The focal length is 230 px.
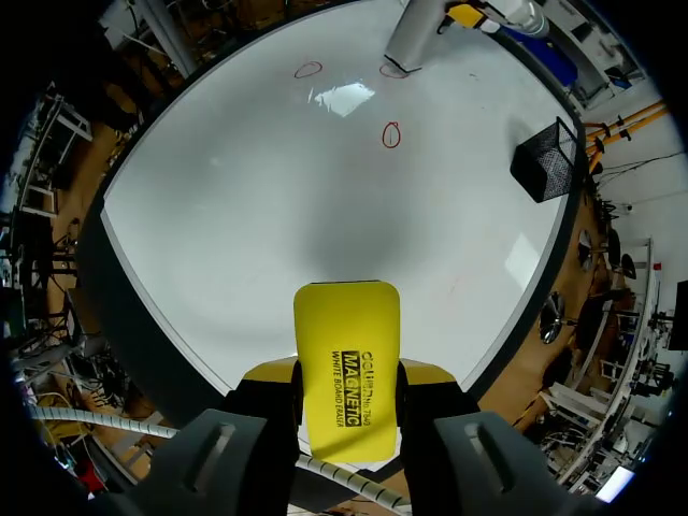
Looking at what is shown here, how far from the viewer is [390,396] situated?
89mm

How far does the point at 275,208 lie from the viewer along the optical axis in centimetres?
21.3

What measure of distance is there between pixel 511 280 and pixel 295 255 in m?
0.257

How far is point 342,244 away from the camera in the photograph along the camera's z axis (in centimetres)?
21.6

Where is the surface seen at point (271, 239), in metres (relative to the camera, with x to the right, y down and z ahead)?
(-0.076, -0.023, 0.211)

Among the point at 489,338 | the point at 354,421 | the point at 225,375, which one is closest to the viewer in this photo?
the point at 354,421

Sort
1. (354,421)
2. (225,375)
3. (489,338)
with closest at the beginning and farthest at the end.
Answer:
(354,421) → (225,375) → (489,338)

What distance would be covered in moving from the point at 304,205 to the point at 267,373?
0.548 feet

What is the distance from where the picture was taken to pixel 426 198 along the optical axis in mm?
225

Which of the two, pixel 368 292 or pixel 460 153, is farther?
pixel 460 153

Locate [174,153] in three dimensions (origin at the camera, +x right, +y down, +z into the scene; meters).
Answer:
(-0.229, -0.144, 0.204)

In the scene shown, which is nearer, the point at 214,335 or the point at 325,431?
the point at 325,431

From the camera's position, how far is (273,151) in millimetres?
214

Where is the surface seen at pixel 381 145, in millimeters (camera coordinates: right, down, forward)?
(35, -129, 223)

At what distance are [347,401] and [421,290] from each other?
0.513ft

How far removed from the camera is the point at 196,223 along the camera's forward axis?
205 mm

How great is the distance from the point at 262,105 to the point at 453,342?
0.358 metres

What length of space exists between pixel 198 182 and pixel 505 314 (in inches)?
15.82

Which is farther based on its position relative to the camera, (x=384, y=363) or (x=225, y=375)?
(x=225, y=375)

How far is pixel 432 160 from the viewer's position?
22.7 cm

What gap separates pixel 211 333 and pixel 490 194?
362 millimetres

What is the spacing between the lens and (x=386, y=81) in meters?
0.228

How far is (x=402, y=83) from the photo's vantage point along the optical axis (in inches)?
9.03
